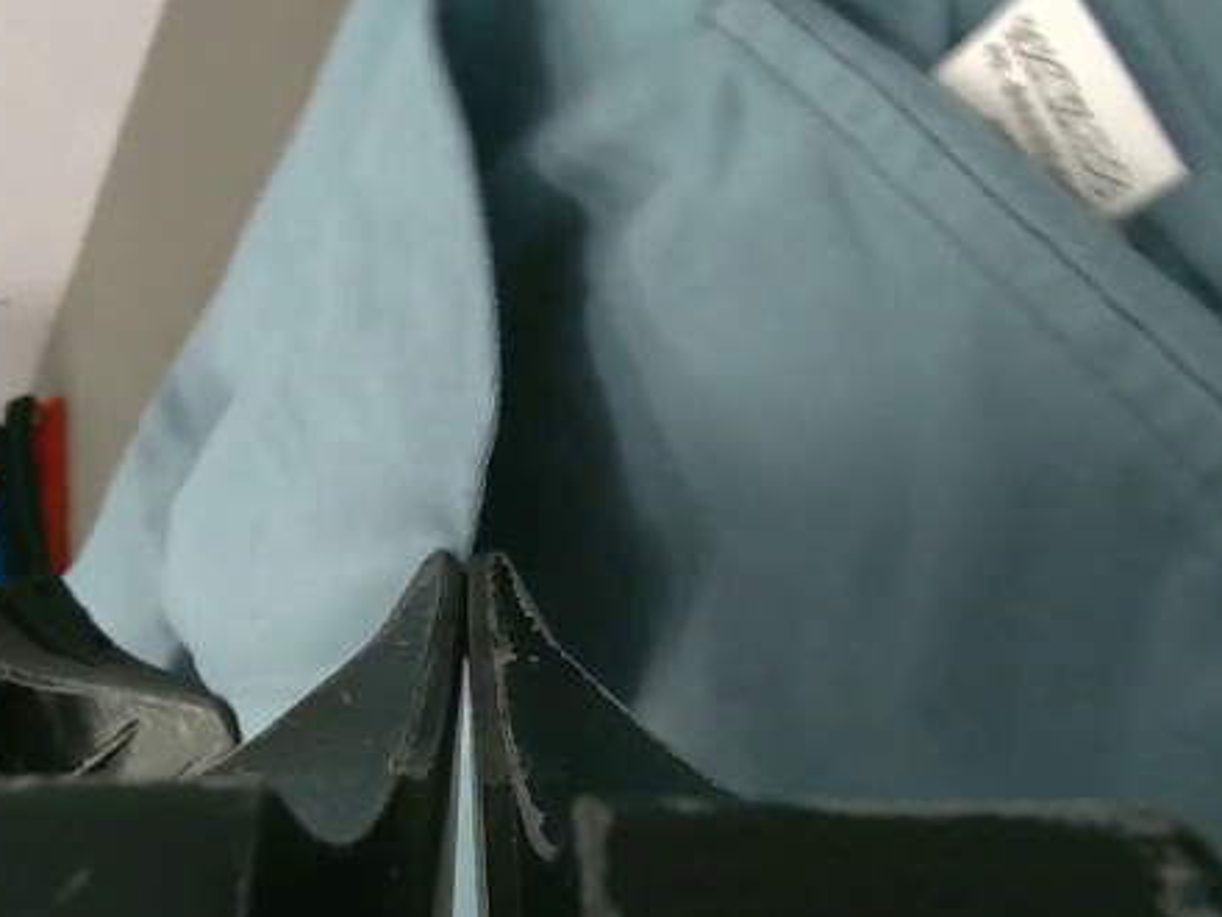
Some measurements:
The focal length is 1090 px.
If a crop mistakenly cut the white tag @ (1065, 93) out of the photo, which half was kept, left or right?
Left.
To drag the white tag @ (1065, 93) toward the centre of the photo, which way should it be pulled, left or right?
Left.
